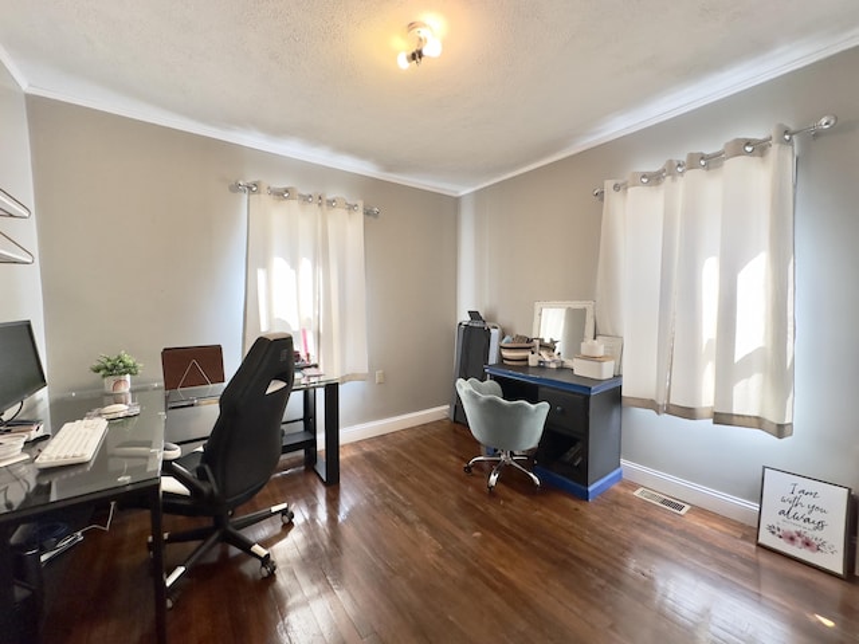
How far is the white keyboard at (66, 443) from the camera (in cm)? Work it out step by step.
Edges: (35, 465), (107, 421)
Real size ~ 30.5 cm
Size in pixels = sqrt((107 - 35)**2 + (465 - 421)**2) = 84 px
Focal length ~ 350 px
Distance = focal length * real size / size in pixels = 350 * 30.5 / 84 = 127.1 cm
